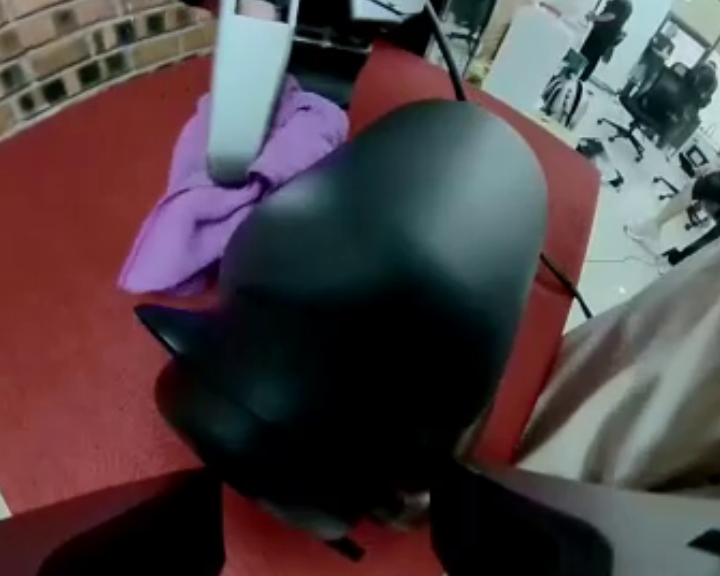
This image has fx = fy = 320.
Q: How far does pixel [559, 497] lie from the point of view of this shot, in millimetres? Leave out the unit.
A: 51
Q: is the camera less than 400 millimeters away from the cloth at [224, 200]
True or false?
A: true
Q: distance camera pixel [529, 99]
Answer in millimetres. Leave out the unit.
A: 1403
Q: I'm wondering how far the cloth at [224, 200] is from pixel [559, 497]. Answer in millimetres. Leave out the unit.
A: 161
